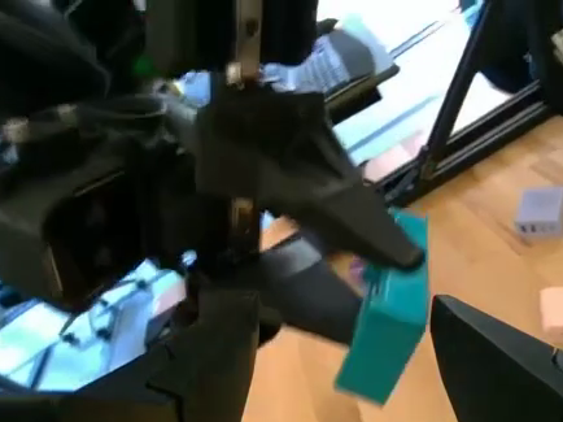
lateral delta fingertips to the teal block right 12 mm
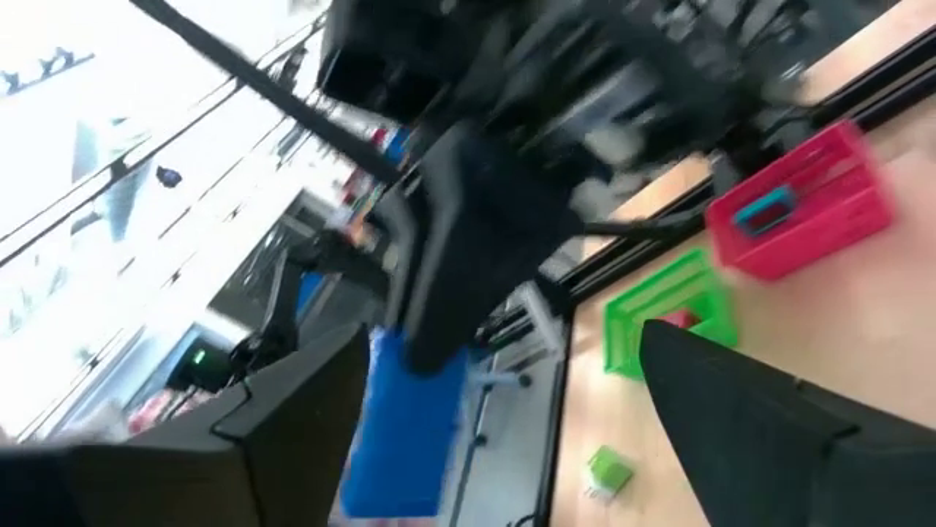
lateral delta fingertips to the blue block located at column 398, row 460 left 32 mm
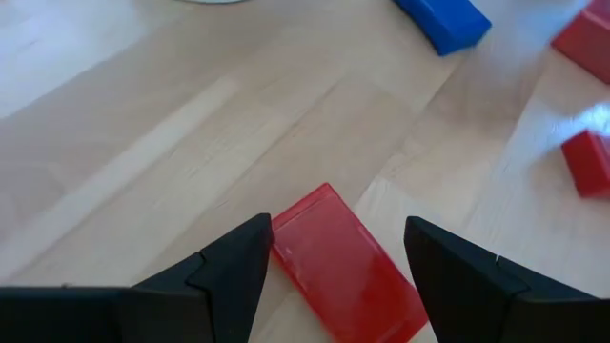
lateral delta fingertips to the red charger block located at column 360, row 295 right 9 mm
